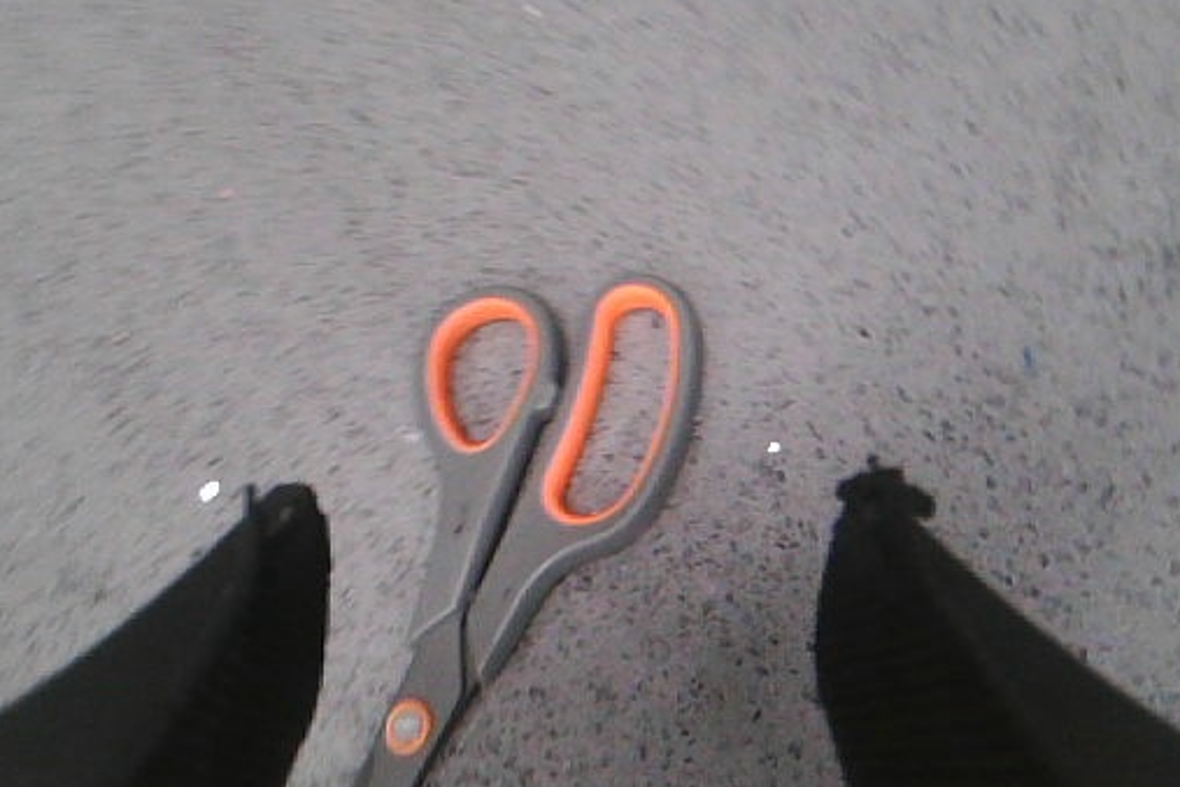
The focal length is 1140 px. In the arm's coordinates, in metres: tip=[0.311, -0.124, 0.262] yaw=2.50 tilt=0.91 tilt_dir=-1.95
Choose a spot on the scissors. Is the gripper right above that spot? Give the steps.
Scissors: pixel (513, 534)
Spot straight below the gripper: (780, 744)
Gap right in the image: about -0.061 m
Gap up in the image: about 0.046 m
Image right, in the arm's axes = (cos(yaw), sin(yaw)) = (cos(2.50), sin(2.50)) = (-0.801, 0.598)
Image up, in the arm's axes = (-sin(yaw), cos(yaw)) = (-0.598, -0.801)
Move = gap right * image right + gap up * image up = -0.061 * (-0.801, 0.598) + 0.046 * (-0.598, -0.801) = (0.021, -0.073) m
Target = tip + move = (0.311, -0.124) + (0.021, -0.073) = (0.332, -0.197) m
Length of the move = sqrt(0.021^2 + (-0.073)^2) = 0.076 m
Lined up (within 0.02 m)? 0.076 >= 0.02, so no
